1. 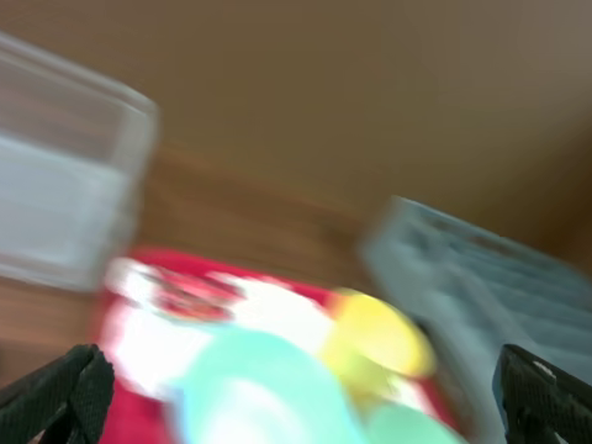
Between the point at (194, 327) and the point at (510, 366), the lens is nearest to the point at (510, 366).
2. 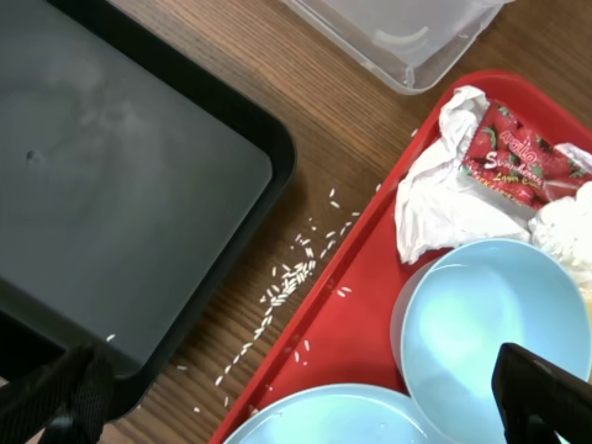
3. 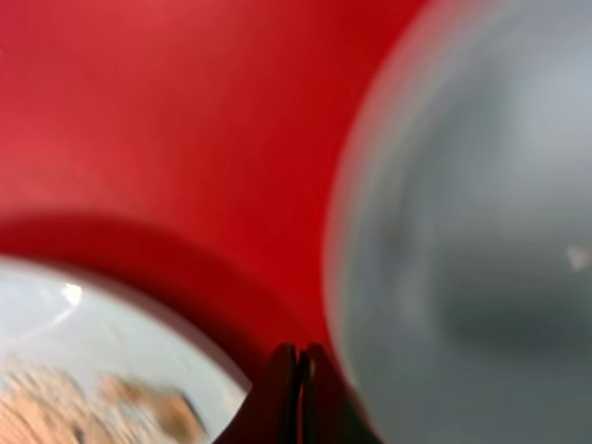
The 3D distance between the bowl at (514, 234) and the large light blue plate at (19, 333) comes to 155 mm.
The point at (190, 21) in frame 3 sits 102 mm from the camera.
